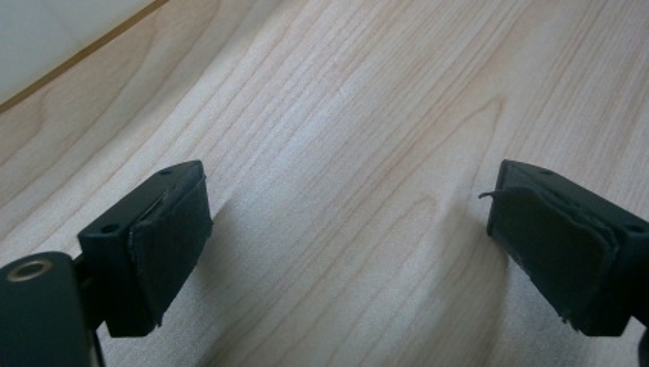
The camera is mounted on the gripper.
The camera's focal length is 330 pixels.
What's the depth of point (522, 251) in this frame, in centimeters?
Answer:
7.4 cm
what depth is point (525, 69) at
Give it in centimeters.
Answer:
12.5 cm
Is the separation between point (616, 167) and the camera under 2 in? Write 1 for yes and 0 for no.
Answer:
0
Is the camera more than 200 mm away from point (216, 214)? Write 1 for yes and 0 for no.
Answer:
0
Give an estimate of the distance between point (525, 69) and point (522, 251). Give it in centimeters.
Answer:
8.4 cm
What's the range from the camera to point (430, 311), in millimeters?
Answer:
91 mm
